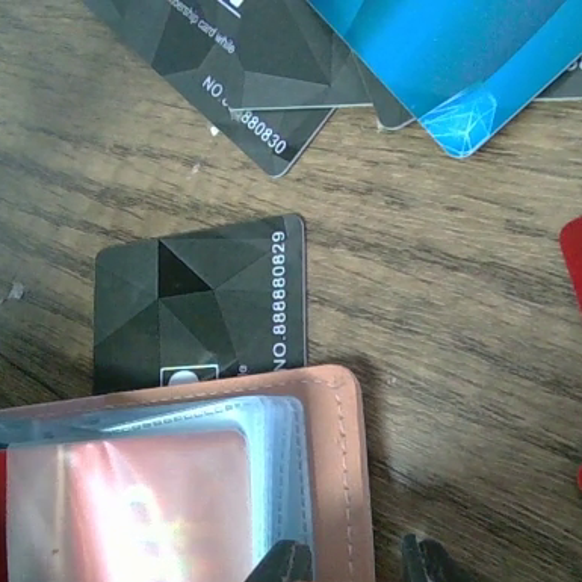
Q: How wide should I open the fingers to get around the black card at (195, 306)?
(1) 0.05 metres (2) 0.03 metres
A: 2
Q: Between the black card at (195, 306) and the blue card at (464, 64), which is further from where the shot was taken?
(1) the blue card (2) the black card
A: 2
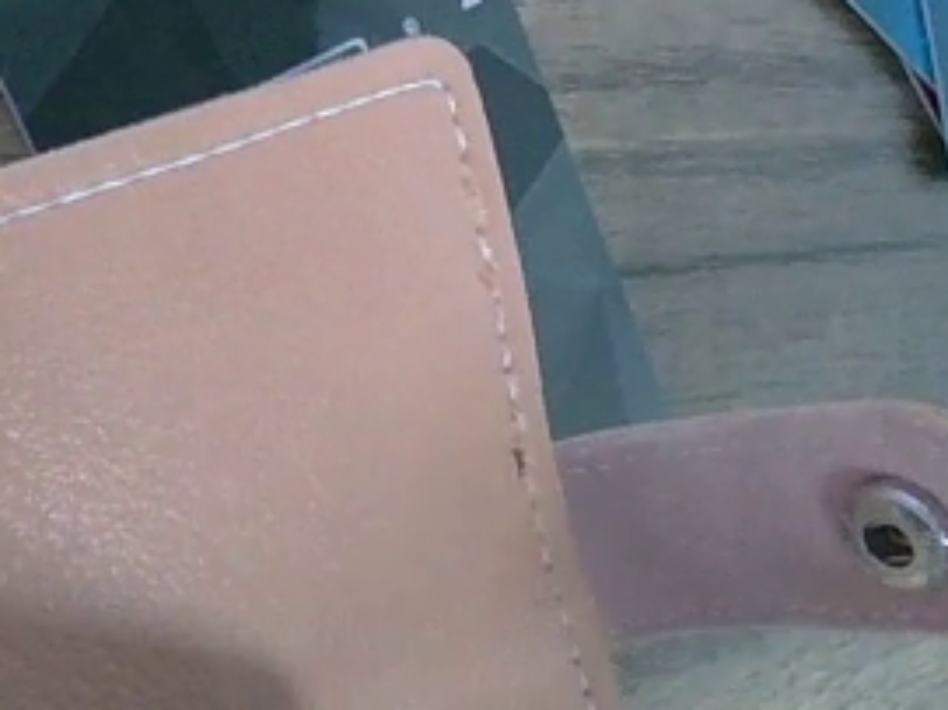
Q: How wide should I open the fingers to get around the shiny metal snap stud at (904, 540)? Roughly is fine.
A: 0.01 metres
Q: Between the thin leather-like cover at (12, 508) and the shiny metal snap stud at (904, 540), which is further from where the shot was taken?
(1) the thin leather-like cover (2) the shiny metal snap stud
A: 2
